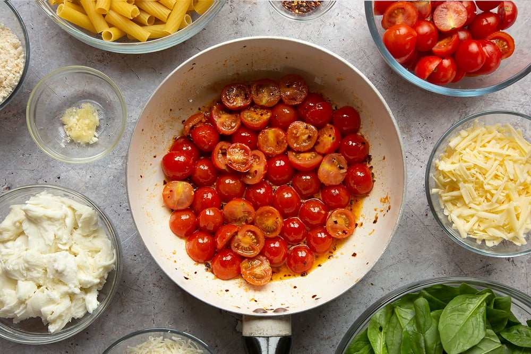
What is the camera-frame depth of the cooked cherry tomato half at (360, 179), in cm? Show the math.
Opposite edges: (359, 163), (359, 196)
True span across the view ~ 3.2 cm
Span in pixels = 196 - 163 = 33 px
Focal length ~ 830 px
Distance = focal length * true span / span in pixels = 830 * 3.2 / 33 = 80.5 cm
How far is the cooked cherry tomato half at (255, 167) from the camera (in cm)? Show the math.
Opposite edges: (260, 151), (246, 184)
True span across the view ~ 3.5 cm
Span in pixels = sqrt((260 - 246)**2 + (184 - 151)**2) = 36 px
Distance = focal length * true span / span in pixels = 830 * 3.5 / 36 = 80.7 cm
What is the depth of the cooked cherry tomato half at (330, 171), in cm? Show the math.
Opposite edges: (332, 153), (332, 185)
True span across the view ~ 3.2 cm
Span in pixels = 185 - 153 = 32 px
Distance = focal length * true span / span in pixels = 830 * 3.2 / 32 = 83.0 cm
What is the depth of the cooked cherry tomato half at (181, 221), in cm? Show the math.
Opposite edges: (182, 209), (182, 238)
True span across the view ~ 2.8 cm
Span in pixels = 238 - 209 = 29 px
Distance = focal length * true span / span in pixels = 830 * 2.8 / 29 = 80.1 cm
